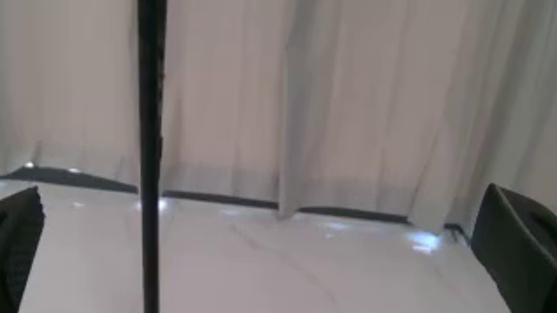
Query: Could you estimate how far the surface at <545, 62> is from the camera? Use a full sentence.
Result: The range from the camera to the surface at <545, 62> is 4.7 ft.
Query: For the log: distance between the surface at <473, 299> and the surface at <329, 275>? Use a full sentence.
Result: The surface at <329, 275> lies at a distance from the surface at <473, 299> of about 1.1 ft.
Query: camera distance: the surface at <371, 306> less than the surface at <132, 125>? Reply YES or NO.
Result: YES.
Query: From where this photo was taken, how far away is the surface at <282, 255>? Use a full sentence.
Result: The camera is separated from the surface at <282, 255> by 4.8 ft.
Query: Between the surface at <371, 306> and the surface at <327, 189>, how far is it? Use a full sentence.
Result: The actual distance between the surface at <327, 189> and the surface at <371, 306> is close to 1.4 ft.
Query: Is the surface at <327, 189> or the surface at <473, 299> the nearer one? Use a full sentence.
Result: Of the surface at <327, 189> and the surface at <473, 299>, the one in front from the camera's view is the surface at <473, 299>.
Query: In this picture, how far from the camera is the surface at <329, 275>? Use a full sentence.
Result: The distance between the lens and the surface at <329, 275> is 4.6 ft.
